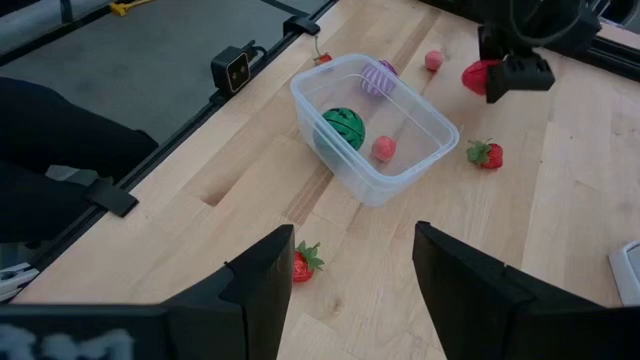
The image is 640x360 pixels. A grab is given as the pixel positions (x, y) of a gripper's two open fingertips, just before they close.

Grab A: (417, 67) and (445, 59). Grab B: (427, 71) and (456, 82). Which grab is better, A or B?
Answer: A

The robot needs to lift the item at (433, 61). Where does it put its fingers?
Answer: [[418, 59], [445, 69]]

